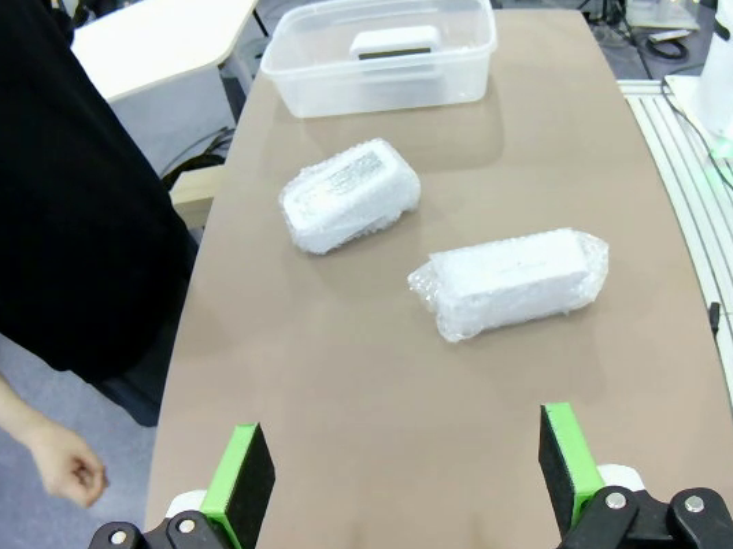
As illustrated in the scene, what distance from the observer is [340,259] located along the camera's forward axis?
0.57m

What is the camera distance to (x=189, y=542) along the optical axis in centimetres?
8.7

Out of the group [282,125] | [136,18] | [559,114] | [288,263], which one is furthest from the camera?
[136,18]

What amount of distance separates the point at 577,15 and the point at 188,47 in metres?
0.81

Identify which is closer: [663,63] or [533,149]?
[533,149]

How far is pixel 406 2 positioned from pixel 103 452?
1.65m

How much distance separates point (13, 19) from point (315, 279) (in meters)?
0.46

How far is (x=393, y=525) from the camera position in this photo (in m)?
0.40

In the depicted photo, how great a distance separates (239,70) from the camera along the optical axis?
1201 mm

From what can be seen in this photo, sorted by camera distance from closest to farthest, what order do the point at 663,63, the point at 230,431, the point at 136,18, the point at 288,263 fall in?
1. the point at 230,431
2. the point at 288,263
3. the point at 136,18
4. the point at 663,63

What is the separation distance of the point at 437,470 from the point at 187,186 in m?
1.60

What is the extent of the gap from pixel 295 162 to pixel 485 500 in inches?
19.57

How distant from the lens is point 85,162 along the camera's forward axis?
21.25 inches

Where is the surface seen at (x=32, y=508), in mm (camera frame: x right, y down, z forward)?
(-1279, 864, 1429)

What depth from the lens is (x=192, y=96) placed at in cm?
251.8

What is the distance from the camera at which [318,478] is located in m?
0.44

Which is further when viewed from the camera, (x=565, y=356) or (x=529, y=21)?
(x=529, y=21)

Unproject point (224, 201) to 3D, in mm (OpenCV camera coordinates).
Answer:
(-198, -101, 667)

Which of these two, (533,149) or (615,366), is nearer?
(615,366)

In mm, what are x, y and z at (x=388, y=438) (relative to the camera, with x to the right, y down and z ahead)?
(19, 153, 448)

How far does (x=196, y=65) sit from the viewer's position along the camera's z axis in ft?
3.03

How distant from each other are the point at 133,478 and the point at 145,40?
1335 millimetres

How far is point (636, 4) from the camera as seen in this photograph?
7.305 feet
